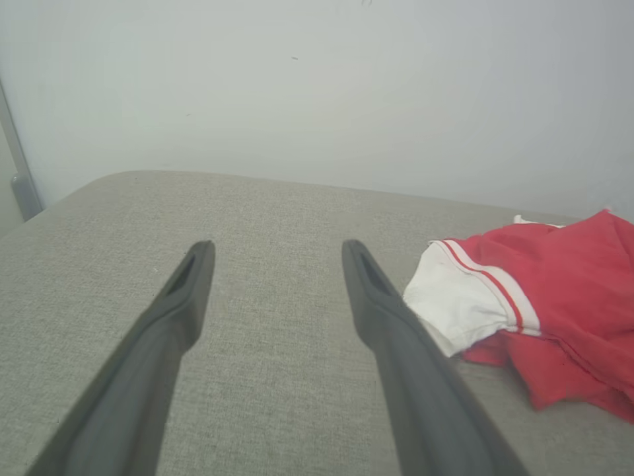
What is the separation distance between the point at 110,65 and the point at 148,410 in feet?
2.29

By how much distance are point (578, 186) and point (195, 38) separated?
77.6 cm

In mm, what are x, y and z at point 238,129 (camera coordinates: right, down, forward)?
(-152, -210, 611)

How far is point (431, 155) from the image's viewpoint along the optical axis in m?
0.63

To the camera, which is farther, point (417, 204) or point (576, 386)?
point (417, 204)

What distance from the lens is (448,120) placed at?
1.955ft

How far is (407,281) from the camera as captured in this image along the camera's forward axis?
0.995ft

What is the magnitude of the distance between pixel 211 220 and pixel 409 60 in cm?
43.5

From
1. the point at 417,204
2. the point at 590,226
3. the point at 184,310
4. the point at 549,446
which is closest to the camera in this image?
the point at 184,310

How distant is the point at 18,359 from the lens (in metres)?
0.20

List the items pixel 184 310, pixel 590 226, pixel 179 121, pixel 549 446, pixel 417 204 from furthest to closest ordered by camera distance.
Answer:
pixel 179 121
pixel 417 204
pixel 590 226
pixel 549 446
pixel 184 310

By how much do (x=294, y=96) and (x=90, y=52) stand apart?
386 mm

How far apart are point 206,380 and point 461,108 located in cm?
59.6

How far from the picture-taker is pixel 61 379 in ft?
0.63

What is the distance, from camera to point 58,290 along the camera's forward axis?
0.821 feet

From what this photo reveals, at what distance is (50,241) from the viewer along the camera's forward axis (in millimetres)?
305

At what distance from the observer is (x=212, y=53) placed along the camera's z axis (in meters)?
0.54

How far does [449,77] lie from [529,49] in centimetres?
13.0

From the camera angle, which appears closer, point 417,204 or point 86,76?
point 417,204

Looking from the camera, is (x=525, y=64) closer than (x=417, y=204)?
No

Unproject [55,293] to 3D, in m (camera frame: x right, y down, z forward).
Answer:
(-0.217, 0.047, 0.248)

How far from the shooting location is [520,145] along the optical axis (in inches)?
24.34

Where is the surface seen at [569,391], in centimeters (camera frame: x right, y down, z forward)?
(16.6, 10.1, 22.1)
